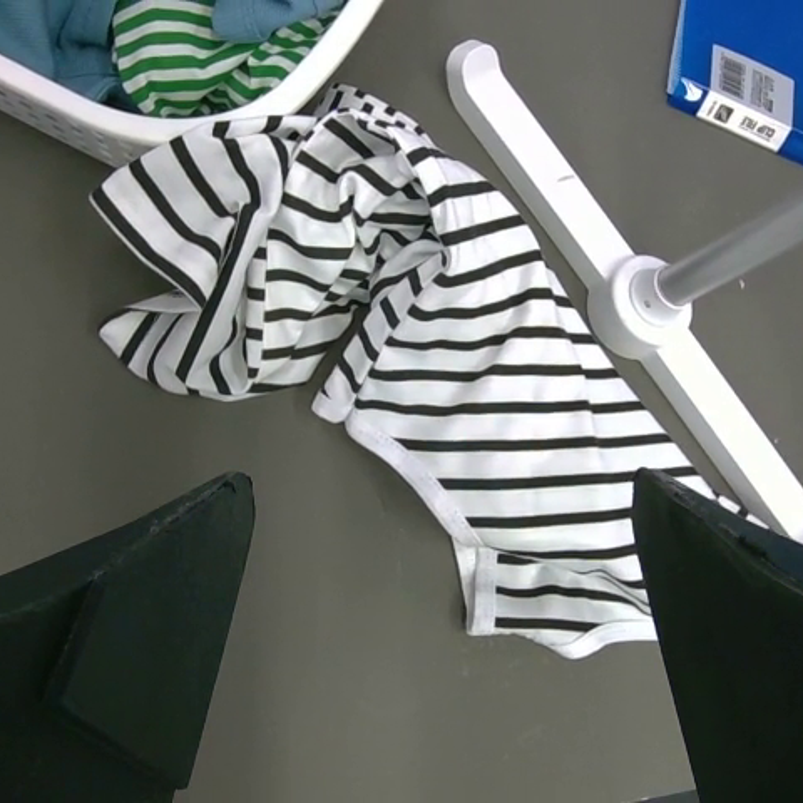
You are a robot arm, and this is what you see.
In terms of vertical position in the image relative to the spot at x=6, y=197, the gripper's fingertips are further down.
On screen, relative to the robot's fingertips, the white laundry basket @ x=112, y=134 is higher.
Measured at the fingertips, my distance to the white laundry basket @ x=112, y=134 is 203 millimetres.
